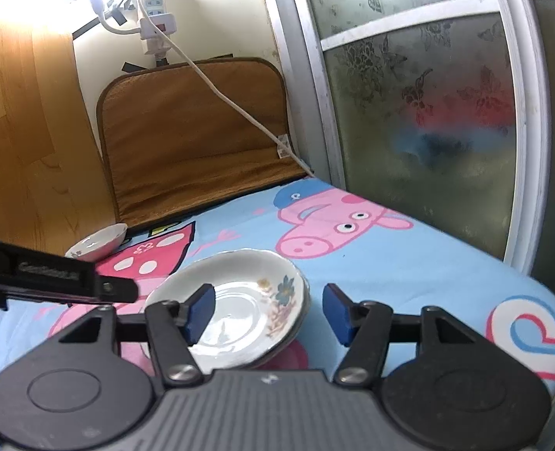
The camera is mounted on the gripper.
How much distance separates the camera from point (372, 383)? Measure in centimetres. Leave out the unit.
5.5
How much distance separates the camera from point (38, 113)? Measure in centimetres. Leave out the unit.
38.1
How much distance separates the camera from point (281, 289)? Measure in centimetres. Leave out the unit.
19.4
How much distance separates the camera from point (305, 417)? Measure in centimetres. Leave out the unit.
4.4
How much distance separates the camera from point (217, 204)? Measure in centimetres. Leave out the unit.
45.9
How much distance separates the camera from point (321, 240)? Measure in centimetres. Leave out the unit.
28.0
